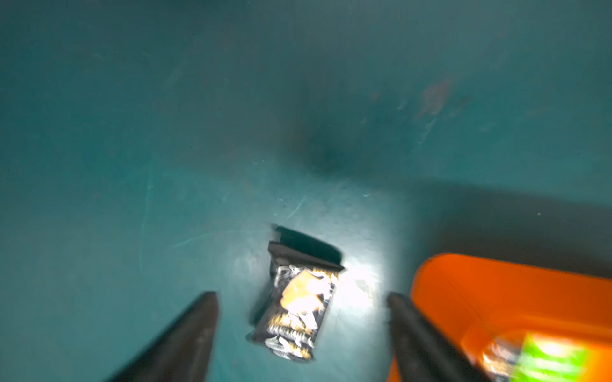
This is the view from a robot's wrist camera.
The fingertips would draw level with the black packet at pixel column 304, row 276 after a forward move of 4 centimetres.
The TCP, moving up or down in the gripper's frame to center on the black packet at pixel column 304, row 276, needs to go 2 centimetres down.
